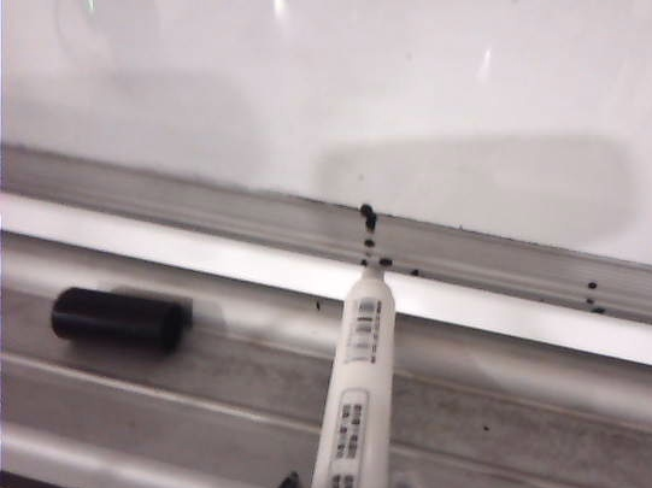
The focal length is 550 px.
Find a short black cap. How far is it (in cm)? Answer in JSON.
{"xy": [118, 319], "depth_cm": 15.6}
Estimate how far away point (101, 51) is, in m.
0.14
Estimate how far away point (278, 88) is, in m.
0.14
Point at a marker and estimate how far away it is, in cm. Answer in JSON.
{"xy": [359, 401], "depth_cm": 12.1}
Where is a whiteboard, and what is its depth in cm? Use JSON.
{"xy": [482, 88], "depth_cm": 12.4}
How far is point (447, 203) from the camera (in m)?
0.15
